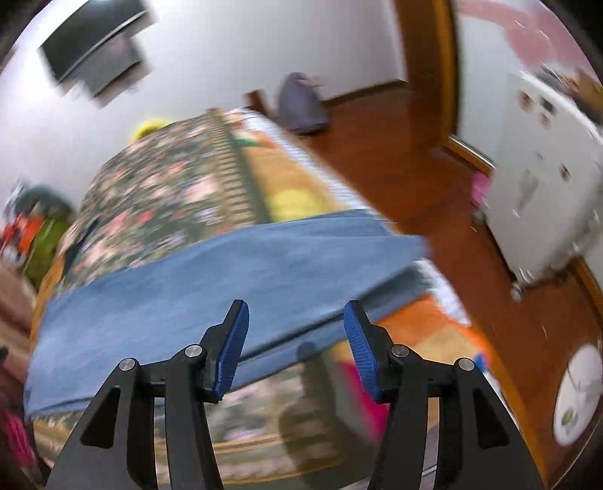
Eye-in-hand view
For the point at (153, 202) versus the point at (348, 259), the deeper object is the point at (153, 202).
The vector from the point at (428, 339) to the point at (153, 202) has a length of 48 cm.
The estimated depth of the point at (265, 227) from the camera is 24 cm.
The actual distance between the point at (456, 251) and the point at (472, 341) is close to 71 cm.
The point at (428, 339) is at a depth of 17 cm.
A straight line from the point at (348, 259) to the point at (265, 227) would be 10 cm long.
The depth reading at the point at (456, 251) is 72 cm.
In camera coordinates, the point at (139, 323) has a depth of 21 cm.
